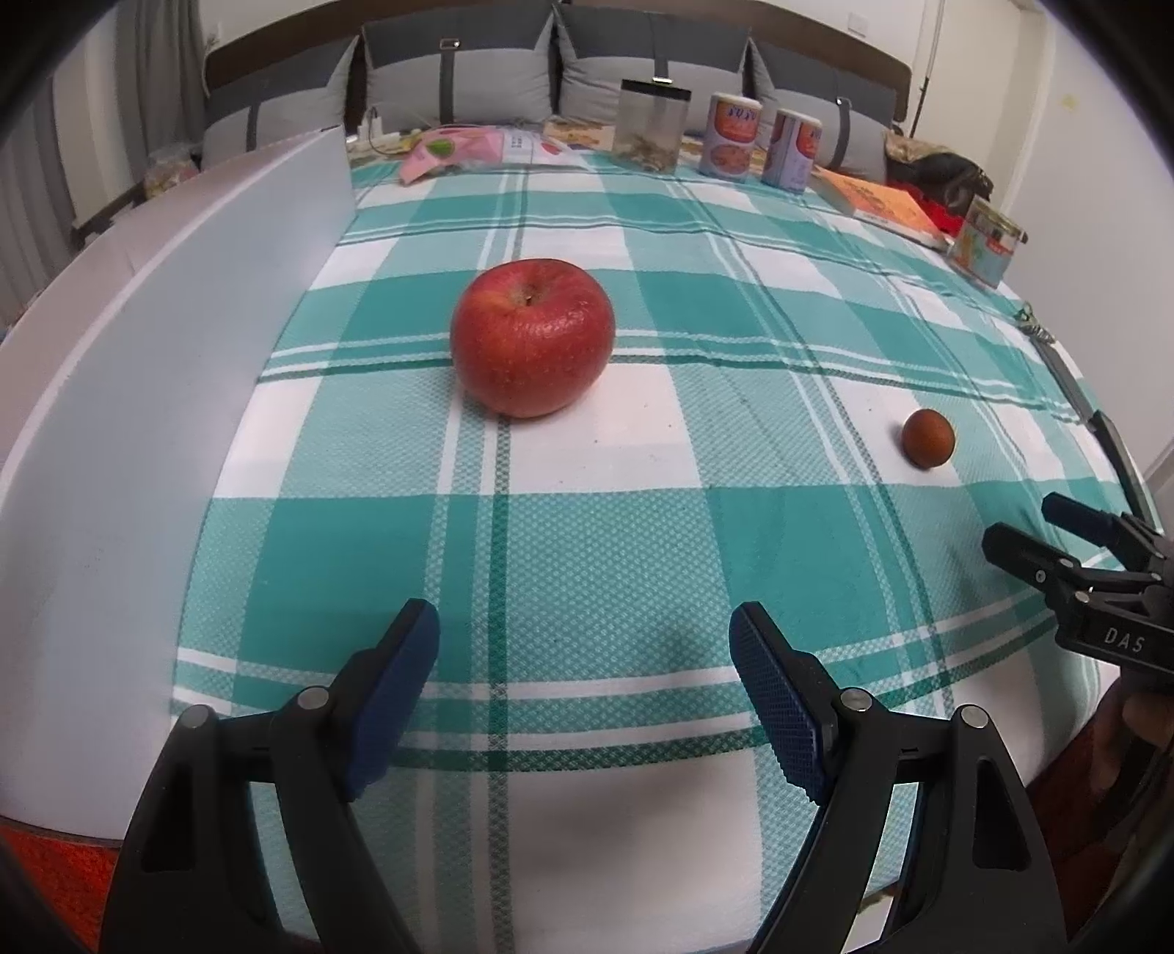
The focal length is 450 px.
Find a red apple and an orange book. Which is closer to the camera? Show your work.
Red apple: pixel (532, 332), depth ~ 15.5 cm
Orange book: pixel (874, 203), depth ~ 45.5 cm
Comparison: 15.5 < 45.5
Answer: red apple
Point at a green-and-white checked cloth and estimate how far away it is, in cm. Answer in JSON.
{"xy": [585, 787], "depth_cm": 11.2}
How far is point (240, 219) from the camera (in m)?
0.16
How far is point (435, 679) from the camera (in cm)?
12.8
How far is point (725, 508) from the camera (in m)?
0.17
